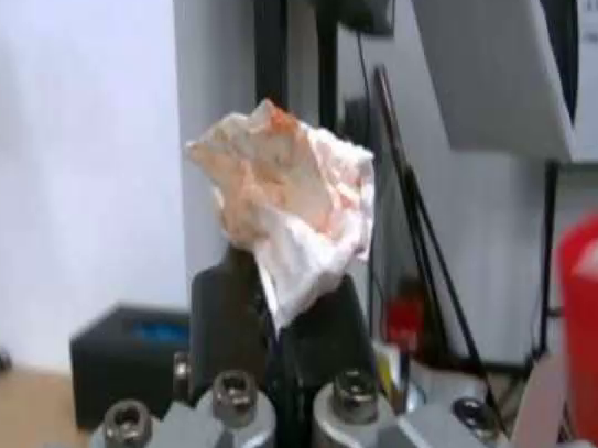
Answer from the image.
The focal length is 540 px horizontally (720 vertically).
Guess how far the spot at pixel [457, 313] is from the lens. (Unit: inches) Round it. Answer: 99 inches.
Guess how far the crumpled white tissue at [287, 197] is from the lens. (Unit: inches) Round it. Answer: 5 inches.
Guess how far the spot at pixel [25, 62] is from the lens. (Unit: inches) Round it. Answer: 29 inches.
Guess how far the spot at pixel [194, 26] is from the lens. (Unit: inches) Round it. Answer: 30 inches.
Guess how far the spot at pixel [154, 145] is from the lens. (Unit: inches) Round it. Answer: 29 inches.
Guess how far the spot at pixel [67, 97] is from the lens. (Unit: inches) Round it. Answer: 29 inches.
